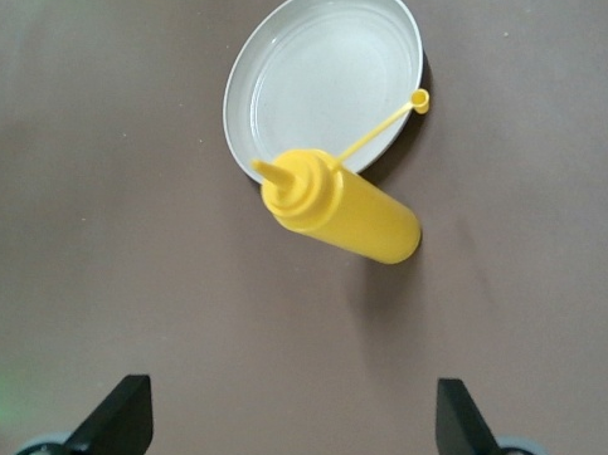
The yellow bottle at [320, 200] is the target. How far do I shift sideways and vertically to align, in cm? -> Right 0.7cm, then up 5.6cm.
Distance the end effector must still advance to come level with the cream-white plate at [331, 62], in cm? -> 29.8cm.
How far is the cream-white plate at [331, 62] displaced sideways from the gripper fingers, in cm? -> Right 1.5cm.
how much further does the gripper need to advance to be level with the yellow bottle at [320, 200]
In cm, please. -> 8.7cm.
